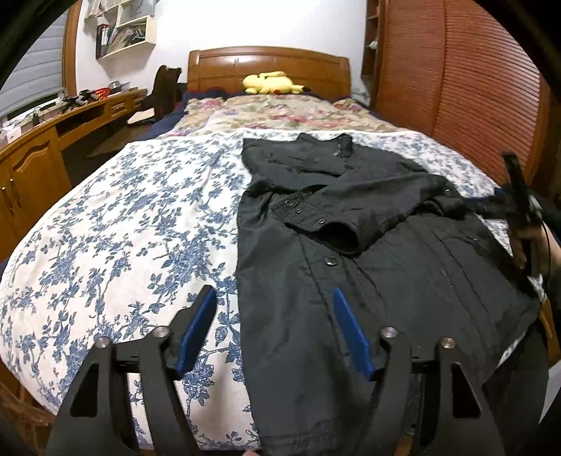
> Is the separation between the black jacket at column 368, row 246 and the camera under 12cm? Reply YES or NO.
NO
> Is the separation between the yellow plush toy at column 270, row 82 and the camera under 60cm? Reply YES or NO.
NO
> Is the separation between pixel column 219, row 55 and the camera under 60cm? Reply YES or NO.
NO
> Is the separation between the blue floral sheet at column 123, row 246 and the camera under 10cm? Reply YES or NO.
NO
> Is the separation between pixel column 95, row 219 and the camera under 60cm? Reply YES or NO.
YES
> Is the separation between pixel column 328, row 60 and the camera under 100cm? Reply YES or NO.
NO
